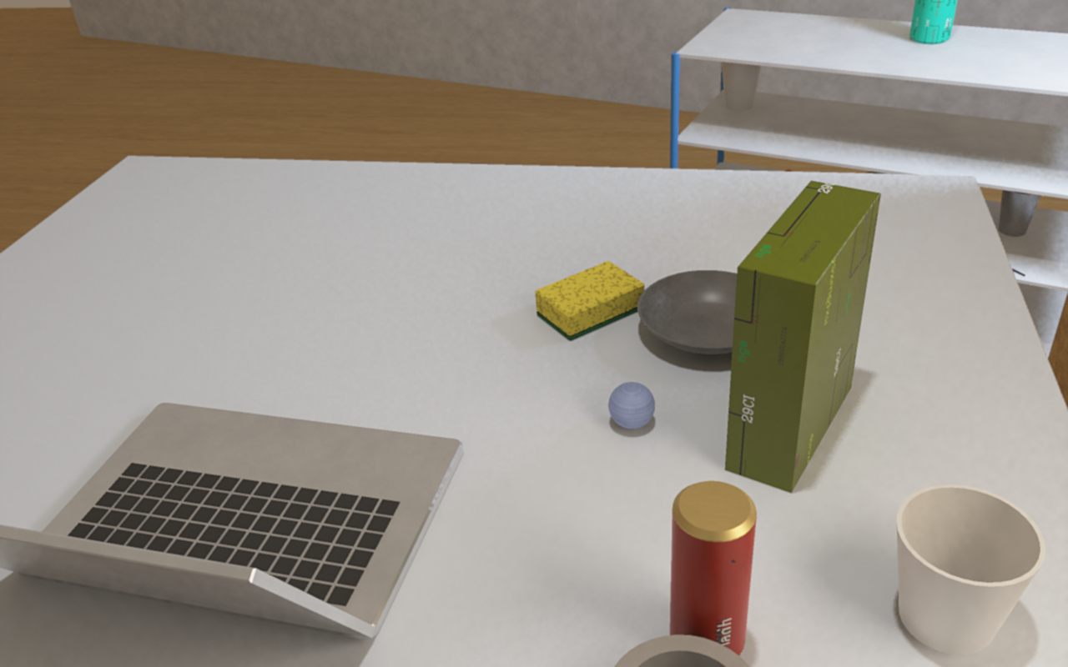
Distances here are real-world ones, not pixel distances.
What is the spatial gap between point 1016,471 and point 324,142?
3266 millimetres

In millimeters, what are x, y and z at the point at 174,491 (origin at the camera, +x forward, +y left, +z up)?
(825, 313, -138)

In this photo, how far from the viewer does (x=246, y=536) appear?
0.774 meters

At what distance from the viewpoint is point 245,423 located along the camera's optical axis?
899 mm

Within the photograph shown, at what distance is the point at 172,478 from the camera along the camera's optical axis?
839 mm

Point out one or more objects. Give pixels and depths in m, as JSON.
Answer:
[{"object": "sponge", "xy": [588, 300], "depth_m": 0.996}, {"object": "box", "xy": [798, 331], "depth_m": 0.703}]

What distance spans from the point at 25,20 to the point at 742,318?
6.024 metres

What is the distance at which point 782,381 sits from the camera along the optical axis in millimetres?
735

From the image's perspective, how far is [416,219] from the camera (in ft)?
4.096

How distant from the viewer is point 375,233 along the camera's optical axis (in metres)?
1.225

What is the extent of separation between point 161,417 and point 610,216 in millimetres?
598

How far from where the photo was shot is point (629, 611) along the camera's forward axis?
702 millimetres

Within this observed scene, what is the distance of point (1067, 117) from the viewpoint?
10.088ft

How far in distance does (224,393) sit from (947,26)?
137.4 cm

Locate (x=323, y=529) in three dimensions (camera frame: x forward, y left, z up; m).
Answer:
(0.775, 0.173, -0.160)

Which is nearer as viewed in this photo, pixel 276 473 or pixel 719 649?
pixel 719 649

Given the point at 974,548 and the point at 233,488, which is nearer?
the point at 974,548
